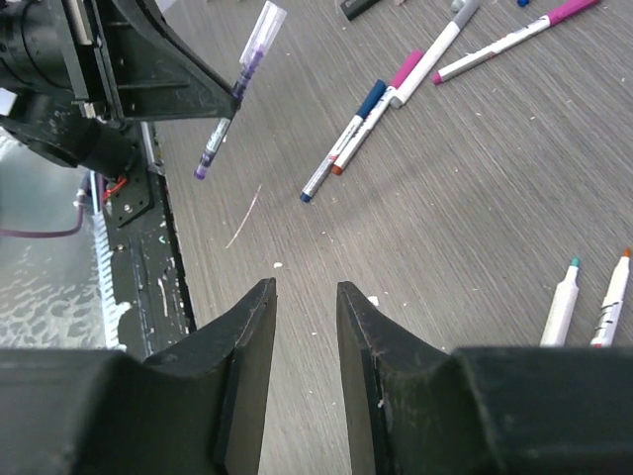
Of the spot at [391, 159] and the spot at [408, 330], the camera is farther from the spot at [391, 159].
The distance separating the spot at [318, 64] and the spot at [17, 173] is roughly 0.631 m.
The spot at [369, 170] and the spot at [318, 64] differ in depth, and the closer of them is the spot at [369, 170].
